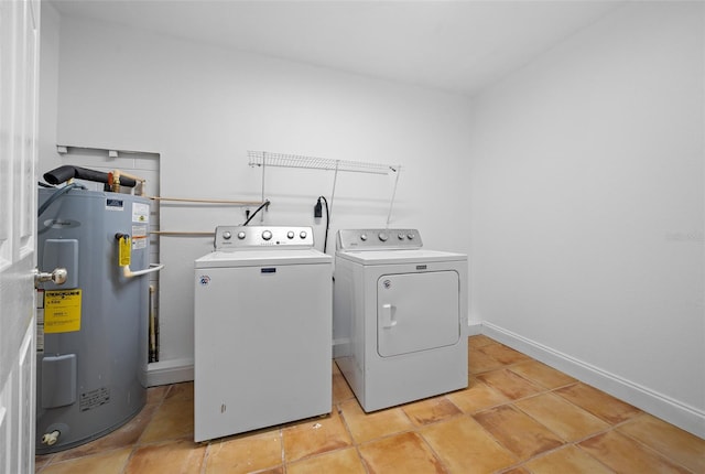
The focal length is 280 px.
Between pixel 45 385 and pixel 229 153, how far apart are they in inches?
64.5

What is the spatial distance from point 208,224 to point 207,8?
1402mm

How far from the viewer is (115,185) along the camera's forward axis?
1.57 m

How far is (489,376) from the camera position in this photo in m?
2.01

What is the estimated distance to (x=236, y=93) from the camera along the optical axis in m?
2.15

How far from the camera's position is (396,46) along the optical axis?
213 cm

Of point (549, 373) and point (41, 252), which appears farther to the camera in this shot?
point (549, 373)

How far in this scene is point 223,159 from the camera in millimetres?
2117

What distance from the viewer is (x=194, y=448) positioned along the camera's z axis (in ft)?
4.47

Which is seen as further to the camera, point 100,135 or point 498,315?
point 498,315

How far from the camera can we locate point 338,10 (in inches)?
70.4

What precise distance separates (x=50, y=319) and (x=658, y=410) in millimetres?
3163

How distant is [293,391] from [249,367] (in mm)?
275

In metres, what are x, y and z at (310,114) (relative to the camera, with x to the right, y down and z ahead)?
(-0.35, -1.02, 2.33)

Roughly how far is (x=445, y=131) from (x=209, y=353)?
2686 mm

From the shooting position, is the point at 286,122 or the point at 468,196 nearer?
the point at 286,122

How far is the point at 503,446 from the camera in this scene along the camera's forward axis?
1360 mm

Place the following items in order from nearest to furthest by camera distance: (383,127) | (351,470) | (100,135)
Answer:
(351,470), (100,135), (383,127)

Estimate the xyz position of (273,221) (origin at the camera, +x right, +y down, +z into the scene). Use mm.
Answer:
(-628, -127, 2225)

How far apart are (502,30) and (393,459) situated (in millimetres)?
2707

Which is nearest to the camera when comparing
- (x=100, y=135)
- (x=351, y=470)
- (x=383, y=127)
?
(x=351, y=470)

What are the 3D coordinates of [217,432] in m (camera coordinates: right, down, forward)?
(-0.66, 0.96, 1.37)

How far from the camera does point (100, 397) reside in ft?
4.66
